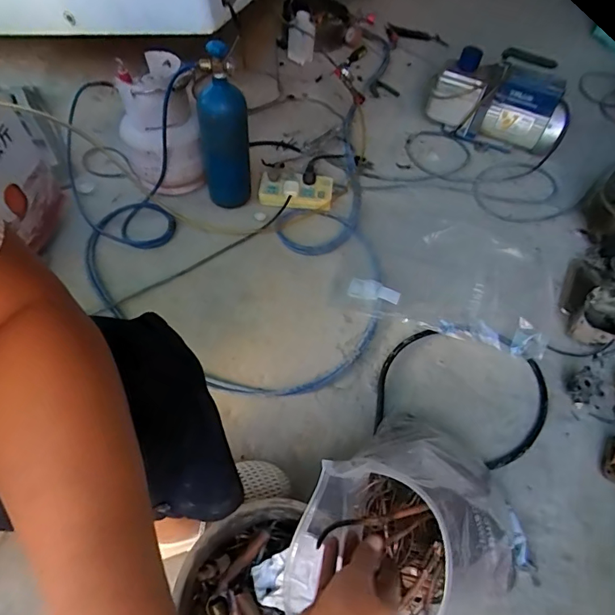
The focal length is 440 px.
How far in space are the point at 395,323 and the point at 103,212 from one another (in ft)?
2.416

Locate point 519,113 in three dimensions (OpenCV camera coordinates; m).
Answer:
(0.566, -0.517, 1.162)

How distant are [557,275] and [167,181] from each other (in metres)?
0.936

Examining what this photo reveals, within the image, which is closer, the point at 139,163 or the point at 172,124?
the point at 172,124

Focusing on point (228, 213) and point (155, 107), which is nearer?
point (155, 107)

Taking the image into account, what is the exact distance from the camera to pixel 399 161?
1.233 metres

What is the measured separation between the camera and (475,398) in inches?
32.64

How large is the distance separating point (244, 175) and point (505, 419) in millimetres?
758

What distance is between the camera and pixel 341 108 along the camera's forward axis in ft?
4.445

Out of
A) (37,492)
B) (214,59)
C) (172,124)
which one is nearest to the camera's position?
(37,492)

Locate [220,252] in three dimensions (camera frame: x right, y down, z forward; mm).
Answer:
(-200, -126, 1006)

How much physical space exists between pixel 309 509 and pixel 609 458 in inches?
23.79

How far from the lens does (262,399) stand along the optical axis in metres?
0.794

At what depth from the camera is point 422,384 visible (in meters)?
0.839

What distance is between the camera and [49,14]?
1.068 m

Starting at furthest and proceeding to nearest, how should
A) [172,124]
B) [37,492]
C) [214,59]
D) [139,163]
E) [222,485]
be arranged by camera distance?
[139,163]
[172,124]
[214,59]
[222,485]
[37,492]

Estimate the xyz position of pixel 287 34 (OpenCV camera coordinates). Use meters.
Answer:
(-0.063, -0.873, 1.394)

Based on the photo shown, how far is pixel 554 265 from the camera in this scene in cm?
101.3

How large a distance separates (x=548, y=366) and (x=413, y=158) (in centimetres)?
71.1

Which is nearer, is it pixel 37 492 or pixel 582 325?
pixel 37 492

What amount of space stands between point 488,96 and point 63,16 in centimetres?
108.3

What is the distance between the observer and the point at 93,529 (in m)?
0.193

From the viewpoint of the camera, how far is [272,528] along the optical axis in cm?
63.8
